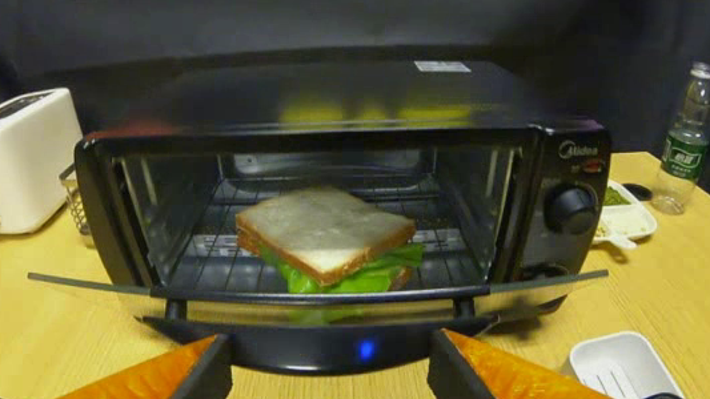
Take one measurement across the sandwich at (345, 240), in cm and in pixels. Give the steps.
True size ≈ 14.1 cm
Opposite edges: (237, 240), (410, 240)
Size in the image = 410 - 237 = 173 px
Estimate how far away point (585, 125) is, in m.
0.218
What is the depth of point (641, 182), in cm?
49.9
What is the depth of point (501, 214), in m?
0.249
